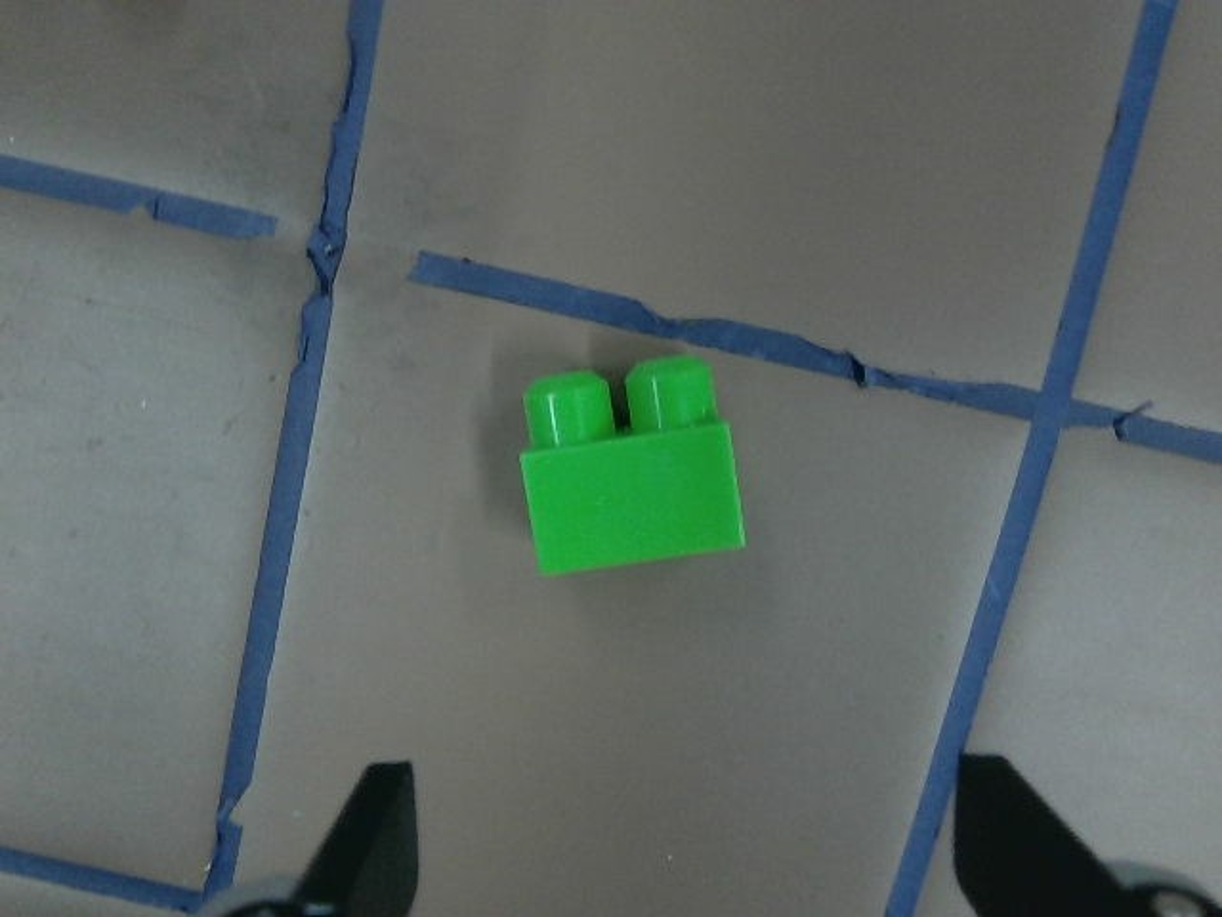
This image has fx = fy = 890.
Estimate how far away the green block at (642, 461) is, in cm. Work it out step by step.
True size ≈ 6.2 cm
Opposite edges: (523, 479), (731, 448)
Size in the image = √((731 - 523)² + (479 - 448)²) = 210 px
Distance = focal length × true size / size in the image = 890 × 6.2 / 210 = 26.3 cm
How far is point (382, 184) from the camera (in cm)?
28.1
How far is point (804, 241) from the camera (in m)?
0.28
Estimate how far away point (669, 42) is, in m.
0.27
